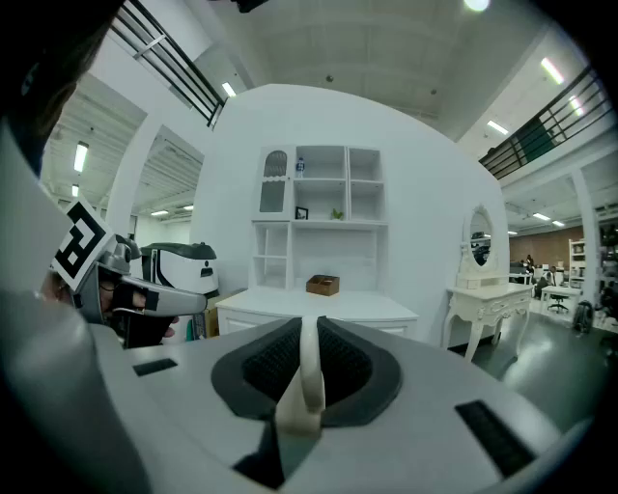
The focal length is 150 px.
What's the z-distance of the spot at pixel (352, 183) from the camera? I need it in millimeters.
1016 mm
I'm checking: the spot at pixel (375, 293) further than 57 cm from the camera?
Yes
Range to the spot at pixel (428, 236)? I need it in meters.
1.077 m
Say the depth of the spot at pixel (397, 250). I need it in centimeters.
109.7 cm
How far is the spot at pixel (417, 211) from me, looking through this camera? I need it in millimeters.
1093 mm
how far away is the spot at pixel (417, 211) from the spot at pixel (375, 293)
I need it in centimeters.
80.5 cm
